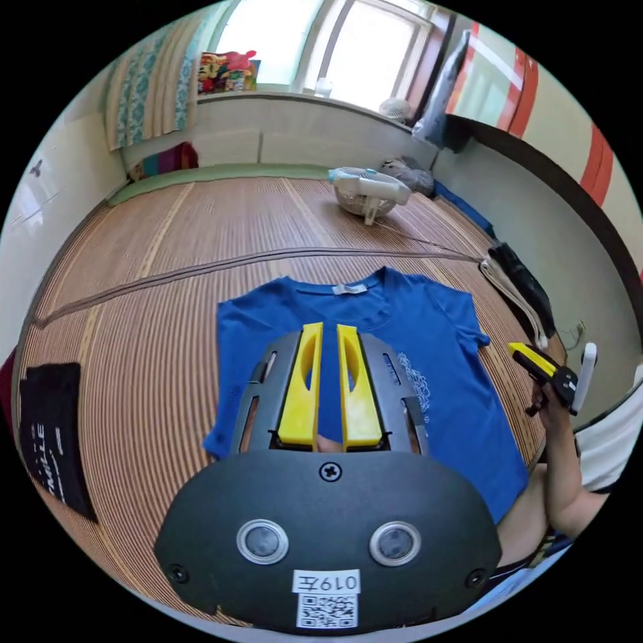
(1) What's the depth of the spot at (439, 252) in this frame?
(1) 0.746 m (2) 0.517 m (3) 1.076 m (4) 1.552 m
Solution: (1)
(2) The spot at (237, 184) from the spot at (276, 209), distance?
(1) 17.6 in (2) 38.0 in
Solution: (1)
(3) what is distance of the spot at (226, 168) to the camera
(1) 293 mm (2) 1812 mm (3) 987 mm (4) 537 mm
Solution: (3)
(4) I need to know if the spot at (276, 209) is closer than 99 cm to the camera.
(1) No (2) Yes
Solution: (2)
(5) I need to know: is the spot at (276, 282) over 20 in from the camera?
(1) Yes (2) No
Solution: (2)
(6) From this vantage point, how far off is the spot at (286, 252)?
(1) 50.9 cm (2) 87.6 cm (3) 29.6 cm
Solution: (1)
